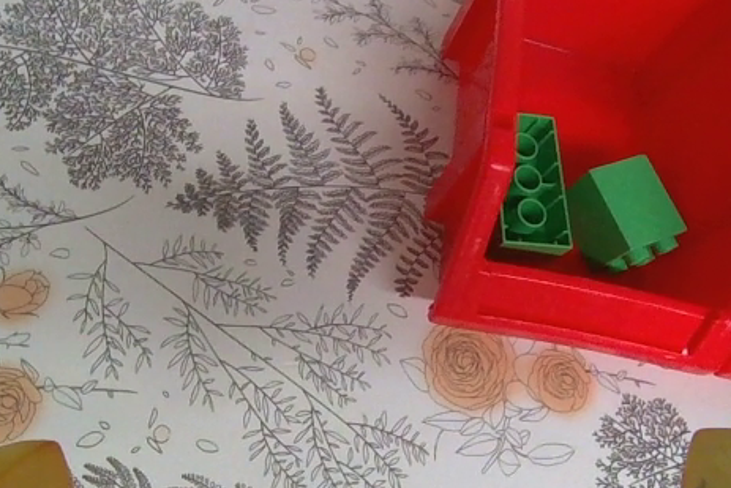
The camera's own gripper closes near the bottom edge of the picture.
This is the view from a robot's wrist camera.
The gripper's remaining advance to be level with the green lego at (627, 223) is 16.4 cm.
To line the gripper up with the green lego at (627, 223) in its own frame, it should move 10.7 cm right and 3.3 cm down.
